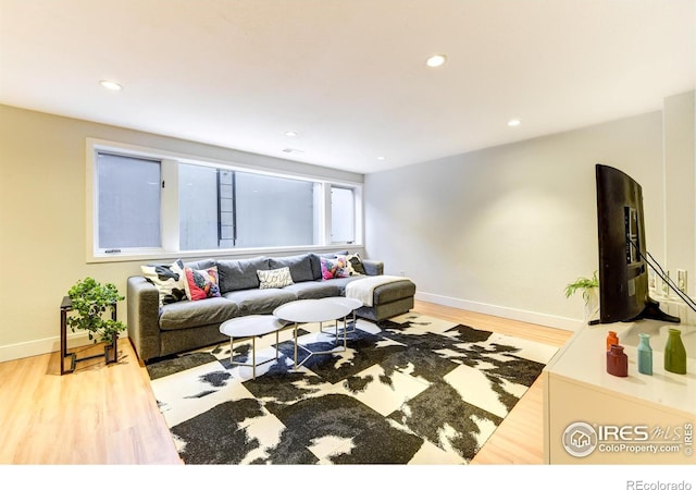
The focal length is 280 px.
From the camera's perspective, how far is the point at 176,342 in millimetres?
2637

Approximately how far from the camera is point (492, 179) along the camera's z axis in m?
3.94

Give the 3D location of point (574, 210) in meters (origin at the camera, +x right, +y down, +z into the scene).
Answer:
(2.67, -0.40, 3.25)

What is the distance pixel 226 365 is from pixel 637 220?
3.06 m

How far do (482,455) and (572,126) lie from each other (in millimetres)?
3525

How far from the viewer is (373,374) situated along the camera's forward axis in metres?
2.31

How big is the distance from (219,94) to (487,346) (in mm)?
3480

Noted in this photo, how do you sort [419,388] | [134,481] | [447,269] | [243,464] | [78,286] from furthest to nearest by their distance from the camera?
[447,269]
[78,286]
[419,388]
[243,464]
[134,481]

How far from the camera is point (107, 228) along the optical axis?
3188mm

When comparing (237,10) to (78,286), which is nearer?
(237,10)

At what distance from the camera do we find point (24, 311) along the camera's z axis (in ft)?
8.64

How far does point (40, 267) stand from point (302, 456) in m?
3.17

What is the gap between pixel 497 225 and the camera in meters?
3.91

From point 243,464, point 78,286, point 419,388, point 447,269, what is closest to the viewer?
point 243,464

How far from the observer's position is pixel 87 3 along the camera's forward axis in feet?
4.61

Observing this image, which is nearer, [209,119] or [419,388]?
[419,388]

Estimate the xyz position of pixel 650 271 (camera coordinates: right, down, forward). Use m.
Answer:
(2.40, 0.21, 2.19)

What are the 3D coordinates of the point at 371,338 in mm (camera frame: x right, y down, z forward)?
(260, 1034, 3068)

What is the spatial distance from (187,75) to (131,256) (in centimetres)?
219

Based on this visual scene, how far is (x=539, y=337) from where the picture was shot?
313cm

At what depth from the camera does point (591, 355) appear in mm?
1140

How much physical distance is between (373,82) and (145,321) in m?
2.84

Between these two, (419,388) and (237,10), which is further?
(419,388)
